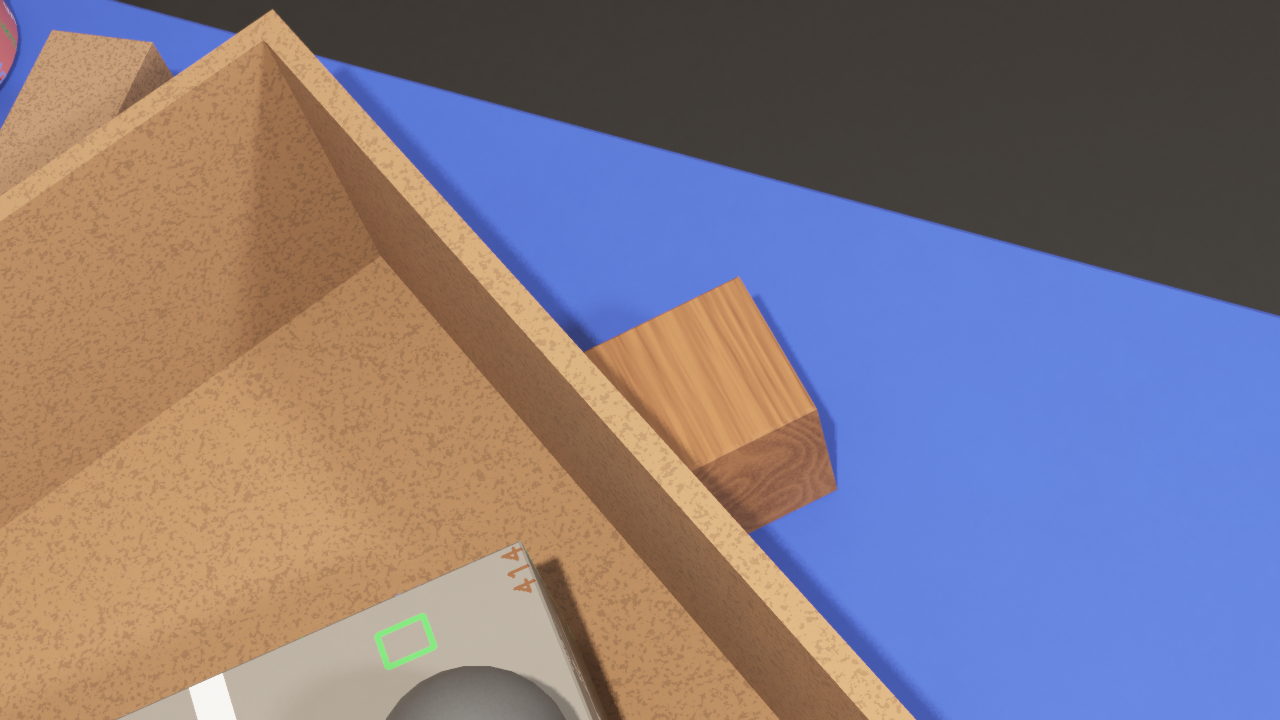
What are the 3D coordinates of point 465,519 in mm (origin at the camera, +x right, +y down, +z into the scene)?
(-55, 50, 672)

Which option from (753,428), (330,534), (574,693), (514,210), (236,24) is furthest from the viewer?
(236,24)

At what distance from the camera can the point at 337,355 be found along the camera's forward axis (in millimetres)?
714

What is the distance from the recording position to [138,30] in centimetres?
81.1

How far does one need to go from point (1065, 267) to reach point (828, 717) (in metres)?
0.20

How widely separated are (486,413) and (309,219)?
0.281 feet

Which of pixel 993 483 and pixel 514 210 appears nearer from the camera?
pixel 993 483

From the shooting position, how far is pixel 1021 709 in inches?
23.99

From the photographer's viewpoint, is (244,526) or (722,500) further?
(244,526)

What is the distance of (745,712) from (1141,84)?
3.215 ft

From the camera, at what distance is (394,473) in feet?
2.25

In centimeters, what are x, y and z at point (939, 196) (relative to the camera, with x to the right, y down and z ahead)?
(20.7, -11.3, 148.5)

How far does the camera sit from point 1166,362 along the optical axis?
65.6 centimetres

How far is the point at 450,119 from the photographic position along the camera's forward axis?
2.492ft

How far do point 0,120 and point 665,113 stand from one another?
81.4 centimetres

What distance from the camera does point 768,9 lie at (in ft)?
5.25

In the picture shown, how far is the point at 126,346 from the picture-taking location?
0.68m

